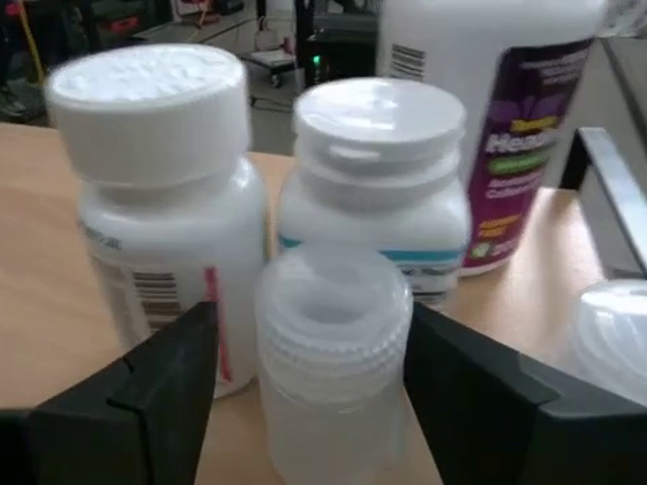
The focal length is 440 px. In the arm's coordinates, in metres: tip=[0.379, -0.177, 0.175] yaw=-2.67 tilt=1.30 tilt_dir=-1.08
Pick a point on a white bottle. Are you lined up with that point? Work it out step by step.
White bottle: pixel (147, 101)
Where the gripper would land if lowered straight down: (314, 316)
Error right in the picture ≈ -0.029 m
Error up in the picture ≈ 0.006 m
Picture right, in the arm's axes = (cos(yaw), sin(yaw)) = (cos(-2.67), sin(-2.67)) = (-0.891, -0.454)
Picture up, in the arm's axes = (-sin(yaw), cos(yaw)) = (0.454, -0.891)
Move = error right × picture right + error up × picture up = -0.029 × (-0.891, -0.454) + 0.006 × (0.454, -0.891) = (0.029, 0.008) m
New position = tip + move = (0.379, -0.177) + (0.029, 0.008) = (0.408, -0.169) m
Length of the move = √(0.029² + 0.008²) = 0.030 m
Lined up (within 0.02 m)? 0.030 ≥ 0.02, so no
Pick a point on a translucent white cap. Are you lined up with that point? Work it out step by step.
Translucent white cap: pixel (333, 302)
Where the gripper would land if lowered straight down: (314, 316)
Error right in the picture ≈ 0.003 m
Error up in the picture ≈ -0.013 m (as if seen from straight overhead; perspective puts the point's pixel above the landing spot)
Picture right, in the arm's axes = (cos(yaw), sin(yaw)) = (cos(-2.67), sin(-2.67)) = (-0.891, -0.454)
Picture up, in the arm's axes = (-sin(yaw), cos(yaw)) = (0.454, -0.891)
Move = error right × picture right + error up × picture up = 0.003 × (-0.891, -0.454) + (-0.013) × (0.454, -0.891) = (-0.009, 0.010) m
New position = tip + move = (0.379, -0.177) + (-0.009, 0.010) = (0.370, -0.167) m
Length of the move = √((-0.009)² + 0.010²) = 0.013 m
Lined up (within 0.02 m)? 0.013 < 0.02, so yes
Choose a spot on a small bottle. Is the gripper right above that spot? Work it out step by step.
Small bottle: pixel (372, 196)
Where the gripper would land if lowered straight down: (314, 316)
Error right in the picture ≈ 0.014 m
Error up in the picture ≈ 0.006 m
Picture right, in the arm's axes = (cos(yaw), sin(yaw)) = (cos(-2.67), sin(-2.67)) = (-0.891, -0.454)
Picture up, in the arm's axes = (-sin(yaw), cos(yaw)) = (0.454, -0.891)
Move = error right × picture right + error up × picture up = 0.014 × (-0.891, -0.454) + 0.006 × (0.454, -0.891) = (-0.010, -0.012) m
New position = tip + move = (0.379, -0.177) + (-0.010, -0.012) = (0.369, -0.189) m
Length of the move = √((-0.010)² + (-0.012)²) = 0.016 m
Lined up (within 0.02 m)? 0.016 < 0.02, so yes
